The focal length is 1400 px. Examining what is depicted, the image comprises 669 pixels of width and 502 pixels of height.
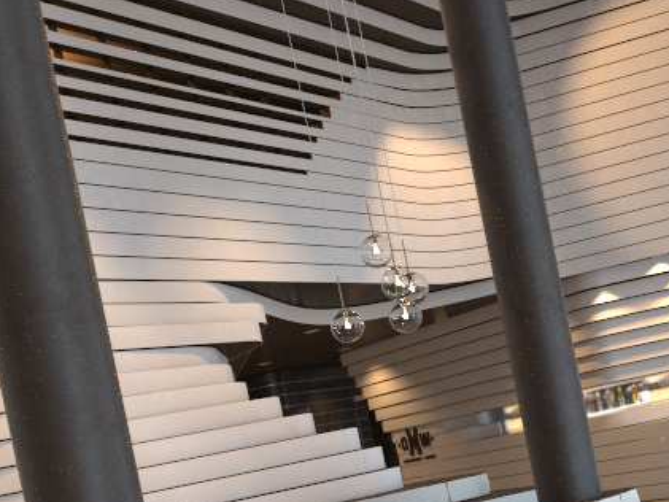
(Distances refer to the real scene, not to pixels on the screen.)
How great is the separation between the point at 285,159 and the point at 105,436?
361 inches

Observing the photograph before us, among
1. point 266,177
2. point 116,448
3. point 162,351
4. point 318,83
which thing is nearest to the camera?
point 116,448

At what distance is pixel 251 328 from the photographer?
39.2 feet

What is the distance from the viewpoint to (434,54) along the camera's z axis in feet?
53.5

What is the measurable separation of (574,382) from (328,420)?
13.0 m

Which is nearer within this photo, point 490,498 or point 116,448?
point 116,448

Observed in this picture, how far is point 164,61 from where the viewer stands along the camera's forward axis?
1208 cm

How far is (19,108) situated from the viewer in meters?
4.44

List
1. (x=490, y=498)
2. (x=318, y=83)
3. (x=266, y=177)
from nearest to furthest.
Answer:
(x=490, y=498) → (x=266, y=177) → (x=318, y=83)

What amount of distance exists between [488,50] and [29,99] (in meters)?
4.40

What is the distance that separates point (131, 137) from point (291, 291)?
2946 mm

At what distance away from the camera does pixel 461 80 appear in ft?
27.9

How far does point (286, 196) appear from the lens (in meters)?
13.2

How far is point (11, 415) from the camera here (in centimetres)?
435

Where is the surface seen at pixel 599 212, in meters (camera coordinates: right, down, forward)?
(2.93, -0.40, 16.09)

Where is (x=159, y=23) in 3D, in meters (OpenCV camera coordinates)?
(-1.46, -1.86, 12.16)

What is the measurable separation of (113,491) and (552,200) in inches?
488

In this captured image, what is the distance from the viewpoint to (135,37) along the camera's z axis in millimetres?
11793

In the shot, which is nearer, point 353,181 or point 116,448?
point 116,448

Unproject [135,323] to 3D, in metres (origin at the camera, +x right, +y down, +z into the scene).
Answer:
(-1.51, 0.54, 10.69)

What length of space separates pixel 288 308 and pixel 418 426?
566cm

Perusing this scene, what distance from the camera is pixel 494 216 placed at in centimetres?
834
